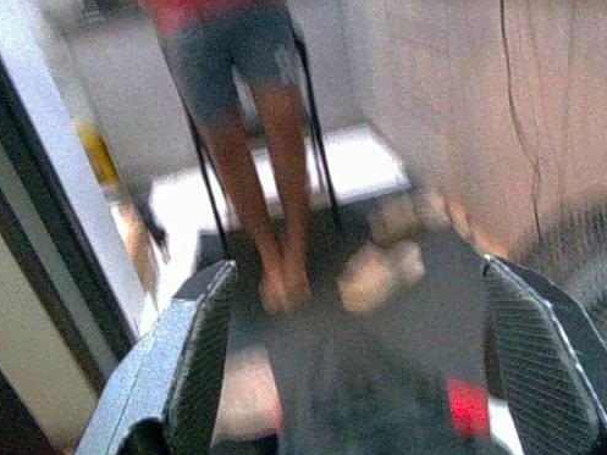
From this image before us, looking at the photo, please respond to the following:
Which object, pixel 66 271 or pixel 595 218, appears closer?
pixel 595 218

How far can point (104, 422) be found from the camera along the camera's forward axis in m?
0.069

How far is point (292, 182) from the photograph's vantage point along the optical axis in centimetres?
138.2

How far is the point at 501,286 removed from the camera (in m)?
0.102

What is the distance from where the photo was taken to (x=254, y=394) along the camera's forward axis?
1148mm

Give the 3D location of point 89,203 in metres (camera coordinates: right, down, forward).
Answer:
(-0.489, -0.056, 1.126)

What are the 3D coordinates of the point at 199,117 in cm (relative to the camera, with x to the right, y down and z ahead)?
(-27.2, -28.7, 128.6)

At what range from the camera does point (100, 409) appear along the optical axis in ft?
0.231

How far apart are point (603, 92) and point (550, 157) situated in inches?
8.44

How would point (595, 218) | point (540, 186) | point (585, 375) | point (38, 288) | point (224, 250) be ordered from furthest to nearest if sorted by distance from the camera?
point (224, 250), point (540, 186), point (38, 288), point (595, 218), point (585, 375)

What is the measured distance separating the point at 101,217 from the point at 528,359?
1206 millimetres

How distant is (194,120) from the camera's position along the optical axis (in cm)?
130.5

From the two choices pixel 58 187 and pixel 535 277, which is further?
pixel 58 187

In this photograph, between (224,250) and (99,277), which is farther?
(224,250)

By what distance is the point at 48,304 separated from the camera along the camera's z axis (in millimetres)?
899

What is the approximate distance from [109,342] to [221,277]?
1121 mm

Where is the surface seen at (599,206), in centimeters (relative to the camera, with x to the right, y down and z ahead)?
(28.4, -2.0, 47.8)

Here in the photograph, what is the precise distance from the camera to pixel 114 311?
110.8cm

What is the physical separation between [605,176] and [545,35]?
280 mm

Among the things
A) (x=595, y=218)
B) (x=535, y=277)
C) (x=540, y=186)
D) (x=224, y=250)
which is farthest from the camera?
(x=224, y=250)

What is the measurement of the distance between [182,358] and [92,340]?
1112 mm

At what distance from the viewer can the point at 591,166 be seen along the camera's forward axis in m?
0.870

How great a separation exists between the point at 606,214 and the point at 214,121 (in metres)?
0.998
